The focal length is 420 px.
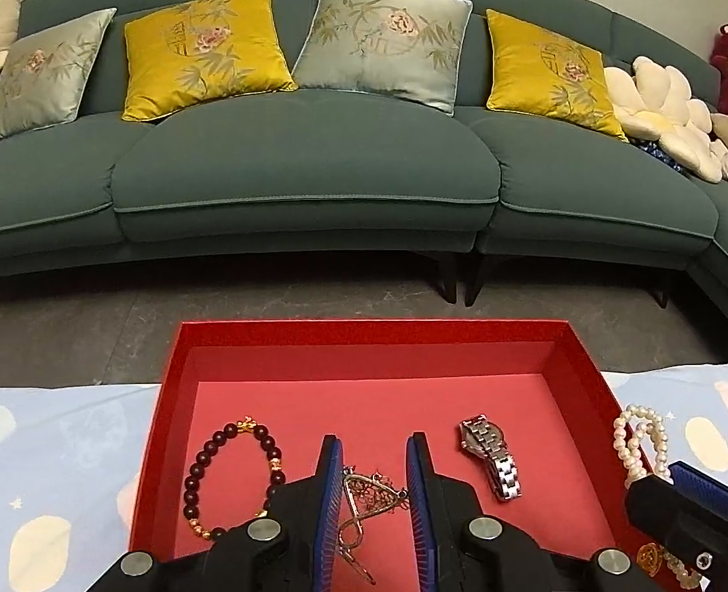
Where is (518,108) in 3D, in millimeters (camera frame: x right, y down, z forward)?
(396, -503, 979)

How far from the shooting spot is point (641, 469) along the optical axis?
4.26 inches

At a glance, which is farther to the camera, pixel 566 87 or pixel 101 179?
pixel 566 87

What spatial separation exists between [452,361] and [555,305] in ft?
2.818

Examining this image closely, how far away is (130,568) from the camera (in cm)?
5.7

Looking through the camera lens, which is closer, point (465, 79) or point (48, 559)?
point (48, 559)

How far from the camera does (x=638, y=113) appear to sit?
1.021 meters

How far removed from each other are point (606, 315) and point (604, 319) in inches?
0.92

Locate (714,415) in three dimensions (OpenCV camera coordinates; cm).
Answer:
(29.1, 8.9, 24.9)

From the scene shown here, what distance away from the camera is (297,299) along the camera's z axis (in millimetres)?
938

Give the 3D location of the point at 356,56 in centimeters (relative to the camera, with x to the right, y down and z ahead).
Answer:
(-2.3, -59.5, 92.5)

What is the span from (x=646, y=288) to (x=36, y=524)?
4.836 ft

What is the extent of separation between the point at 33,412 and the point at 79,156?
65.8cm

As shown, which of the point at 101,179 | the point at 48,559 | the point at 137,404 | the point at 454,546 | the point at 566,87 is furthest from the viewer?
the point at 566,87

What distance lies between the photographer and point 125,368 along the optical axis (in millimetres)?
735

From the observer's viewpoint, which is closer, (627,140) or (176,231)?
(176,231)

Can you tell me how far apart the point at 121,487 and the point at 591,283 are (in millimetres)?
1232

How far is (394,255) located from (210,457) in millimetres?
939

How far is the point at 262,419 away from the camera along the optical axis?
0.749ft

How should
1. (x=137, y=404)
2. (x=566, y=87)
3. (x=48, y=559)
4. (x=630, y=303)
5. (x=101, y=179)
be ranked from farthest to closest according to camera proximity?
1. (x=630, y=303)
2. (x=566, y=87)
3. (x=101, y=179)
4. (x=137, y=404)
5. (x=48, y=559)

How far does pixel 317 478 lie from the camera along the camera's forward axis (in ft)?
0.310

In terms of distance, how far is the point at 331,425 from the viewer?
0.754 ft

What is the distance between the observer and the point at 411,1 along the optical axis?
2.978ft
